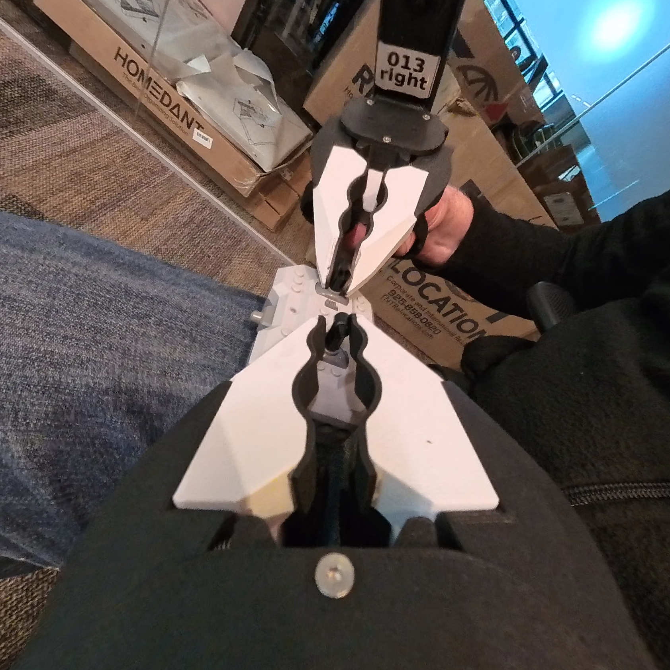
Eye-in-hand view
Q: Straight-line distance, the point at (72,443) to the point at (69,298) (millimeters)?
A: 57 millimeters
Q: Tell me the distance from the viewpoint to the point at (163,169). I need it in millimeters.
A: 1117 millimeters
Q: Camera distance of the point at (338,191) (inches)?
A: 7.8 inches
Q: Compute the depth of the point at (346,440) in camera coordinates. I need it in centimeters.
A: 14.1 centimeters
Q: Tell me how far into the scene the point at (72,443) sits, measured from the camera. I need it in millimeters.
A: 122 millimeters
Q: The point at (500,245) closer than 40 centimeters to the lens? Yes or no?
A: yes
